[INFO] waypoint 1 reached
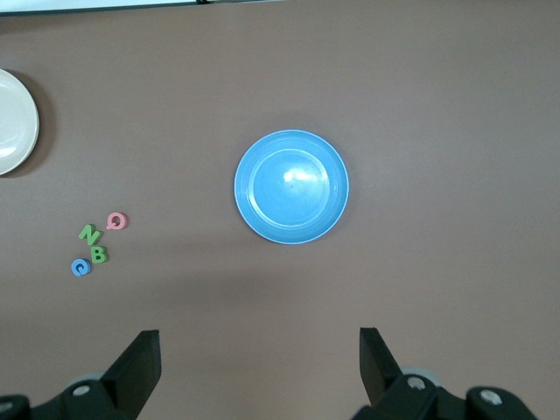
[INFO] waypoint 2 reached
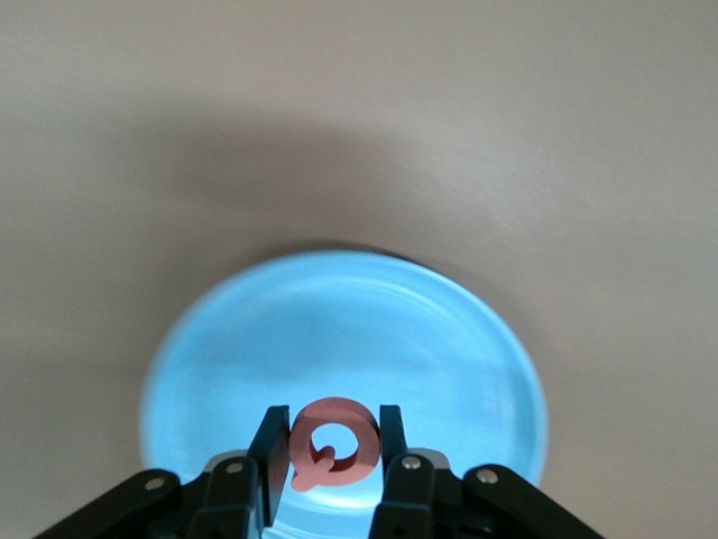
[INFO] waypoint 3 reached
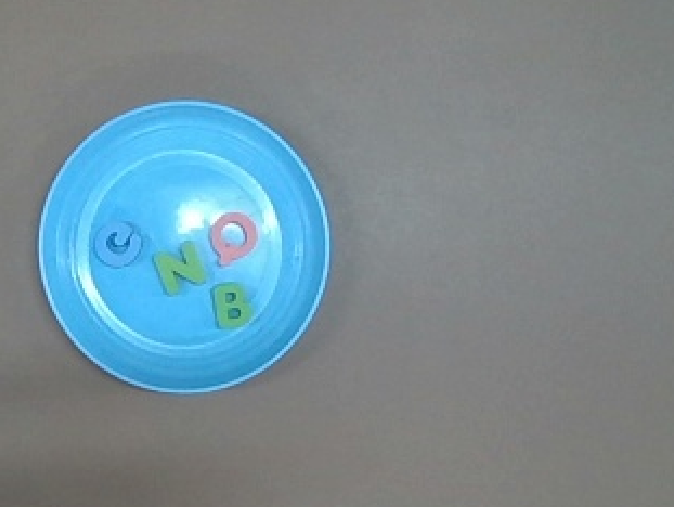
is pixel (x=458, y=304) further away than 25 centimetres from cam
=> Yes.
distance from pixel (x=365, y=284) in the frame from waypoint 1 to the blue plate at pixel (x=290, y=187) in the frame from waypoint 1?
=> Looks like 22.0 centimetres.
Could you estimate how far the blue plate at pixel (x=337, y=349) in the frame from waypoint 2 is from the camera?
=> Close to 22.1 centimetres.
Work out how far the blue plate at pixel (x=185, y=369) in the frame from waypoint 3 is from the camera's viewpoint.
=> Roughly 56.7 centimetres.
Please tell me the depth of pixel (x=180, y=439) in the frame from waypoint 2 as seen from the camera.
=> I'd estimate 22.0 centimetres.
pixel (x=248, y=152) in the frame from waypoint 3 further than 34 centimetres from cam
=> Yes.
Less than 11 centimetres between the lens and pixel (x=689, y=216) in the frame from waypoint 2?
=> No.
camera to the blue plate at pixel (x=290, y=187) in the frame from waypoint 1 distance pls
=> 60.2 centimetres from the camera.
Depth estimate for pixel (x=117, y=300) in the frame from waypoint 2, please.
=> The depth is 22.3 centimetres.
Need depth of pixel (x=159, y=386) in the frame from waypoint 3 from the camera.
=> Estimated at 56.0 centimetres.
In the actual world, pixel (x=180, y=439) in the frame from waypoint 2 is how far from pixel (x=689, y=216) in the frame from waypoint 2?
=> It's about 27.8 centimetres.
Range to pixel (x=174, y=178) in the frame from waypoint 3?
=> Close to 57.9 centimetres.
